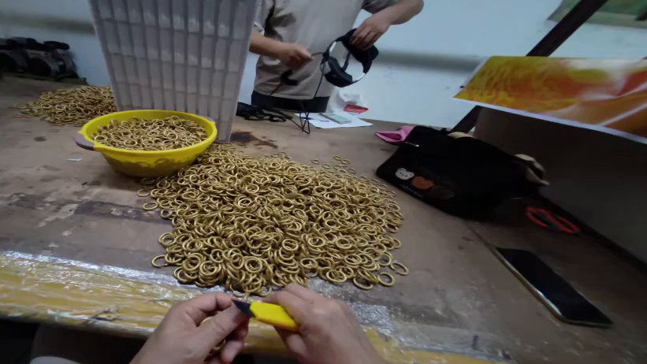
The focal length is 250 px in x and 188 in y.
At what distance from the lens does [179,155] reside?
48.4 cm

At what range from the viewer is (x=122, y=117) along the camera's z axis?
0.550 meters

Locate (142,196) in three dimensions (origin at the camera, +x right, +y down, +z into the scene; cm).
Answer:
(-38.7, 4.2, 44.3)

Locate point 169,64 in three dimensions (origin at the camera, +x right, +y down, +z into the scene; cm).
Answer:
(-38.0, -40.3, 53.3)

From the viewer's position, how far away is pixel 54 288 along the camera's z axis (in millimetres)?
242

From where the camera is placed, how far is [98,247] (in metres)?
0.314

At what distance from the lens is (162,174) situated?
489mm

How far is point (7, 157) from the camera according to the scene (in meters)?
0.398

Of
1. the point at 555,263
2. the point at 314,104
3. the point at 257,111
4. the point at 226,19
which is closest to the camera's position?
the point at 226,19

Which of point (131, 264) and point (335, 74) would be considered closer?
point (131, 264)

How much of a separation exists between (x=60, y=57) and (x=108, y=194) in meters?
2.312

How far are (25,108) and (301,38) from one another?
111.3 centimetres

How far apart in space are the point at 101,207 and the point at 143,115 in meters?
0.397

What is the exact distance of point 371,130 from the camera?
119.7 centimetres

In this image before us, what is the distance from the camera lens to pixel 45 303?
0.740 feet

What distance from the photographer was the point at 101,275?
0.928 feet

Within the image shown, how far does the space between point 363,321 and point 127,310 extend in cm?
33.4

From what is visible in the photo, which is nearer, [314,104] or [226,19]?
[226,19]

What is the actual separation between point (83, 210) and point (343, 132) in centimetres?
96.6

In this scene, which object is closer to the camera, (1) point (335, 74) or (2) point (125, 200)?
(2) point (125, 200)

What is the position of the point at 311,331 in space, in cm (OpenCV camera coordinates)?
(-1.3, 18.2, 23.3)

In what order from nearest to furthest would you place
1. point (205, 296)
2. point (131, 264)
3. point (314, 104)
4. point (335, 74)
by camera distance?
point (205, 296), point (131, 264), point (335, 74), point (314, 104)

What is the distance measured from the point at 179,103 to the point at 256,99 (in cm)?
57.9
